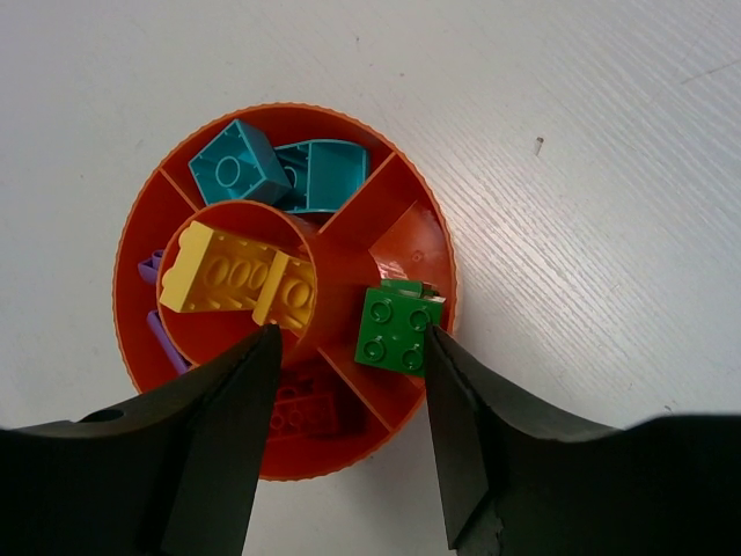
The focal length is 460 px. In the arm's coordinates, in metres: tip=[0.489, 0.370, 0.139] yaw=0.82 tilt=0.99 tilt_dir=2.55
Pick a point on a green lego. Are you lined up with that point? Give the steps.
Green lego: pixel (397, 313)
Spot straight below the gripper: (364, 334)
Offset right in the image: about 0.012 m
Offset up in the image: about 0.009 m
Image right, in the arm's axes = (cos(yaw), sin(yaw)) = (cos(0.82), sin(0.82)) = (0.682, 0.731)
Image up, in the arm's axes = (-sin(yaw), cos(yaw)) = (-0.731, 0.682)
Move = offset right * image right + offset up * image up = 0.012 * (0.682, 0.731) + 0.009 * (-0.731, 0.682) = (0.002, 0.015) m
New position = tip + move = (0.489, 0.370) + (0.002, 0.015) = (0.491, 0.385) m
Length of the move = sqrt(0.002^2 + 0.015^2) = 0.015 m
Lined up (within 0.02 m)? 0.015 < 0.02, so yes
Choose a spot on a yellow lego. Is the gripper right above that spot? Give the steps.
Yellow lego: pixel (220, 271)
Spot straight below the gripper: (364, 334)
Offset right in the image: about -0.049 m
Offset up in the image: about 0.022 m
Image right, in the arm's axes = (cos(yaw), sin(yaw)) = (cos(0.82), sin(0.82)) = (0.682, 0.731)
Image up, in the arm's axes = (-sin(yaw), cos(yaw)) = (-0.731, 0.682)
Move = offset right * image right + offset up * image up = -0.049 * (0.682, 0.731) + 0.022 * (-0.731, 0.682) = (-0.050, -0.021) m
New position = tip + move = (0.489, 0.370) + (-0.050, -0.021) = (0.439, 0.349) m
Length of the move = sqrt((-0.050)^2 + (-0.021)^2) = 0.054 m
Lined up (within 0.02 m)? 0.054 >= 0.02, so no
